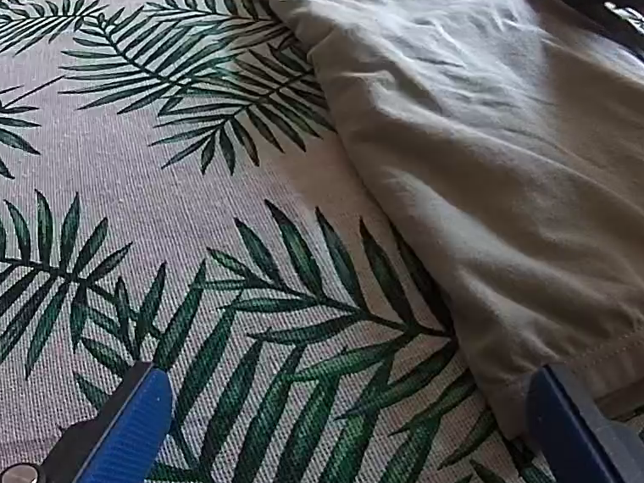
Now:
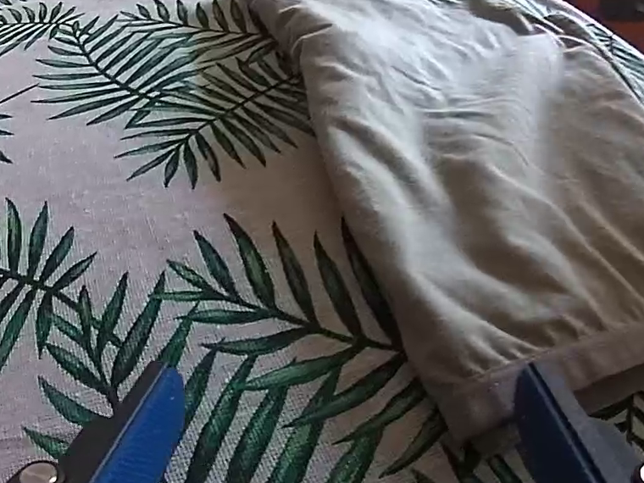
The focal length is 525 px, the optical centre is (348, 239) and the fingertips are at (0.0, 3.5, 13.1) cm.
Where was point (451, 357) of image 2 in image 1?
[501, 352]
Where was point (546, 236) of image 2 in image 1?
[592, 224]
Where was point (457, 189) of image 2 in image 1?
[497, 176]
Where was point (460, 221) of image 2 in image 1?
[504, 209]
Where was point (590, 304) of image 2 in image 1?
out of view
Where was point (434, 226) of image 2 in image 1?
[477, 215]
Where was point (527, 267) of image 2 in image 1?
[576, 255]
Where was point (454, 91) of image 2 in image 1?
[486, 77]
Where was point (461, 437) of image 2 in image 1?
[511, 434]
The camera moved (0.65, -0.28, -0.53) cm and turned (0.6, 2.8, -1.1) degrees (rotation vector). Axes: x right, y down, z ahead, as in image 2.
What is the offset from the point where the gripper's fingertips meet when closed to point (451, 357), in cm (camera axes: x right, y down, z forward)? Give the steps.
Same point in image 1: (501, 352)
Lens distortion: too large to triangulate
Depth by eye: about 12.7 cm
Right of the camera = (x - centre x) * depth / focal length = (451 - 348) * 12.7 / 525 = 2.5 cm
Down from the camera = (y - centre y) * depth / focal length = (357 - 239) * 12.7 / 525 = 2.9 cm
Offset = (right, down, depth) - fingertips = (2.5, 2.9, 12.7) - (0.0, 3.5, 13.1) = (2.5, -0.6, -0.4) cm
Between the fingers? maybe
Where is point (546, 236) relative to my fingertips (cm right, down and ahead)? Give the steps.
Same point in image 1: (592, 224)
Lens distortion: too large to triangulate
Depth by eye: about 16.6 cm
Right of the camera: about 6.6 cm
Down from the camera: about -0.1 cm
Offset = (right, down, depth) - fingertips = (6.6, -0.1, 16.6) - (0.0, 3.5, 13.1) = (6.6, -3.6, 3.5) cm
Between the fingers? no
